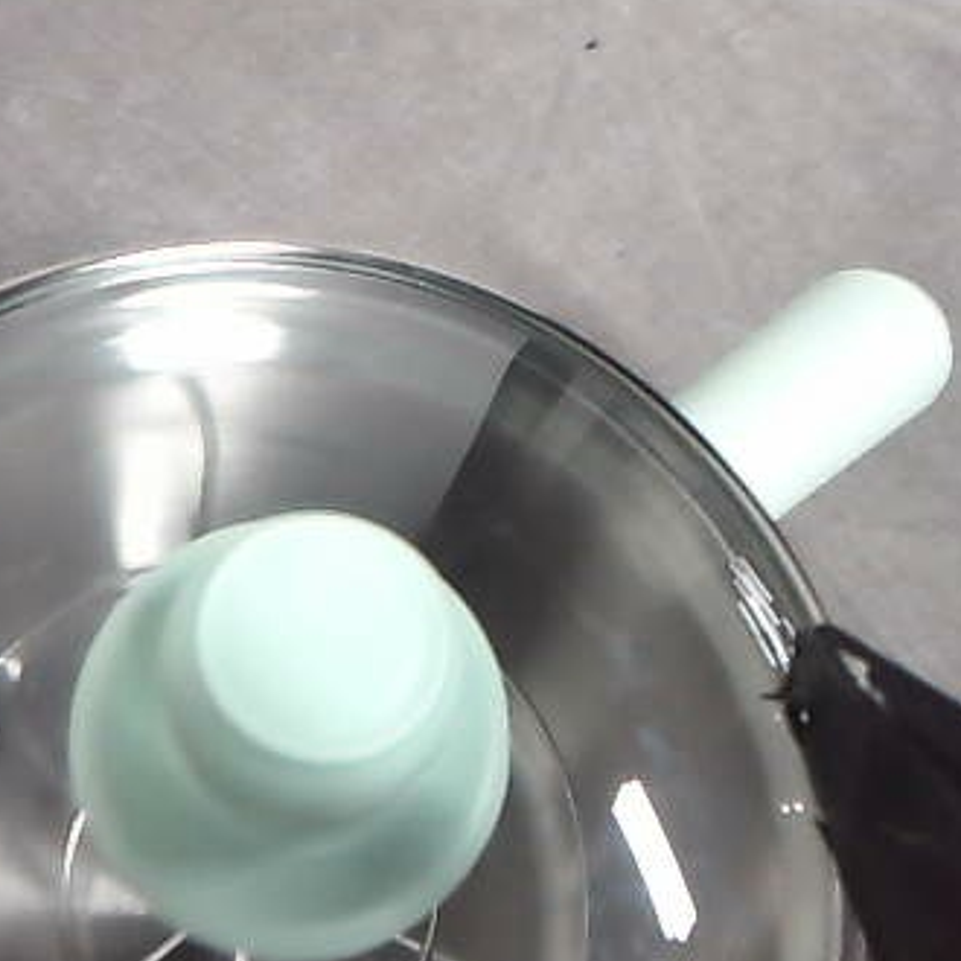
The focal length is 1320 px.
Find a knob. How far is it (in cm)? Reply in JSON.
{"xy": [289, 738], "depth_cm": 12.9}
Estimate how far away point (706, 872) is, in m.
0.176
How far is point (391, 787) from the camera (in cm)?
13.2
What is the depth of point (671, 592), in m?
0.195
